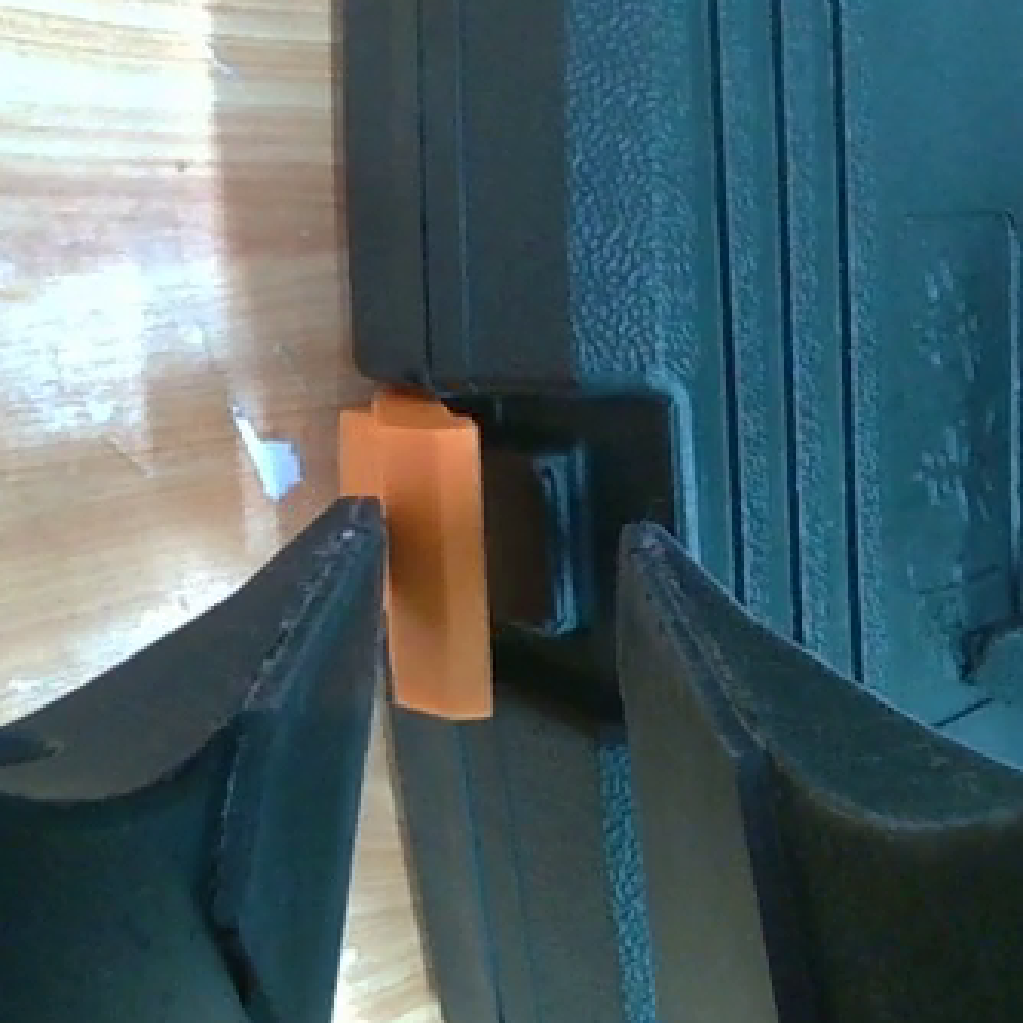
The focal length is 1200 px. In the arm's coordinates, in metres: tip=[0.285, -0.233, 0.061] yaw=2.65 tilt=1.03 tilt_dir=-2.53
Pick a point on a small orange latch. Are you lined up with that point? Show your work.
Small orange latch: at (411, 451)
Spot straight below the gripper: (475, 538)
Gap right in the image: about -0.009 m
Gap up in the image: about 0.011 m
Image right, in the arm's axes = (cos(yaw), sin(yaw)) = (cos(2.65), sin(2.65)) = (-0.882, 0.472)
Image up, in the arm's axes = (-sin(yaw), cos(yaw)) = (-0.472, -0.882)
Move = gap right * image right + gap up * image up = -0.009 * (-0.882, 0.472) + 0.011 * (-0.472, -0.882) = (0.003, -0.014) m
Goal = tip + move = (0.285, -0.233) + (0.003, -0.014) = (0.288, -0.247) m
Length of the move = sqrt(0.003^2 + (-0.014)^2) = 0.014 m
Lined up (within 0.02 m)? 0.014 < 0.02, so yes
